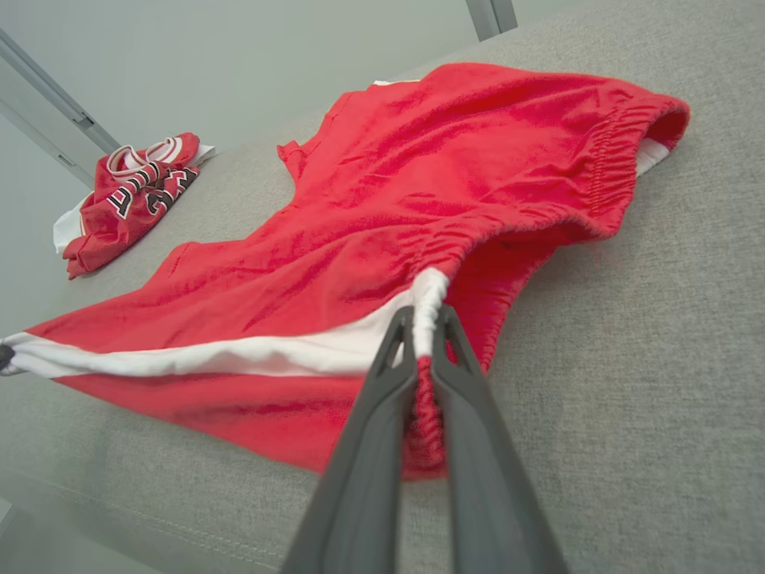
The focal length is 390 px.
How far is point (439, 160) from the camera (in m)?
0.223
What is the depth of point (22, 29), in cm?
78.0
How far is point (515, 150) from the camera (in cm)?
19.5
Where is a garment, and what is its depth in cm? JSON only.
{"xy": [464, 168], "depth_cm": 20.9}
